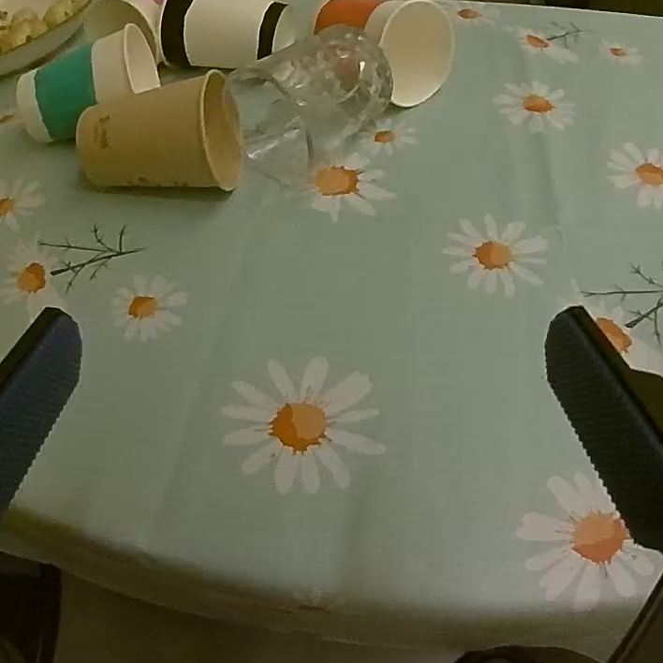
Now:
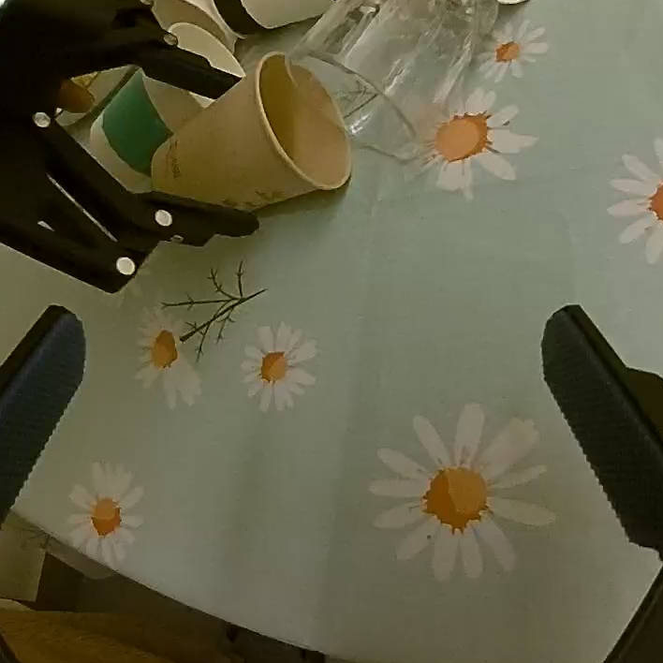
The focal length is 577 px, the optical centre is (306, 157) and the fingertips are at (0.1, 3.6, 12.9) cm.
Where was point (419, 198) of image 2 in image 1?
[295, 211]
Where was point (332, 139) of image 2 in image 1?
[232, 155]
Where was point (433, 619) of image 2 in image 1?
[272, 528]
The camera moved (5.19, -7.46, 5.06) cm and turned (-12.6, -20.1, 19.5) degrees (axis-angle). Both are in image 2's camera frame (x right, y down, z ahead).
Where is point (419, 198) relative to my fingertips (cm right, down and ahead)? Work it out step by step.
In image 1: (295, 211)
Lens distortion: small
With the camera's turn undone = (295, 211) rotated by (12.6, 20.1, -19.5) degrees = (500, 49)
Parallax in y = 49 - 198 = -149 px
Pixels from centre = 49 - 157 = -108 px
Depth = (focal length * move down - pixels from centre * move ahead) / parallax = (577 * (-7.46) - (-108) * 5.06) / (-149) = (-4304.42 - (-546.48)) / (-149) = -3757.94 / (-149) = 25.2 cm
Right of the camera = (x - centre x) * depth / focal length = (419 - 306) * 25.2 / 577 = 4.9 cm
Down from the camera = (y - centre y) * depth / focal length = (198 - 157) * 25.2 / 577 = 1.8 cm
Offset = (right, down, depth) - fingertips = (4.9, 1.8, 25.2) - (0.1, 3.6, 12.9) = (4.8, -1.8, 12.3) cm
If I closed now, would that point be between the fingertips? no
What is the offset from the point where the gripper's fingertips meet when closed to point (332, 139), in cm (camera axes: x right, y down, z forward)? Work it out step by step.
In image 1: (232, 155)
Lens distortion: small
With the camera's turn undone = (232, 155) rotated by (12.6, 20.1, -19.5) degrees = (416, 17)
Parallax in y = 17 - 139 = -122 px
Pixels from centre = 17 - 157 = -140 px
Depth = (focal length * move down - pixels from centre * move ahead) / parallax = (577 * (-7.46) - (-140) * 5.06) / (-122) = (-4304.42 - (-708.4)) / (-122) = -3596.02 / (-122) = 29.5 cm
Right of the camera = (x - centre x) * depth / focal length = (332 - 306) * 29.5 / 577 = 1.3 cm
Down from the camera = (y - centre y) * depth / focal length = (139 - 157) * 29.5 / 577 = -0.9 cm
Offset = (right, down, depth) - fingertips = (1.3, -0.9, 29.5) - (0.1, 3.6, 12.9) = (1.2, -4.5, 16.6) cm
If I closed now, would that point be between the fingertips? no
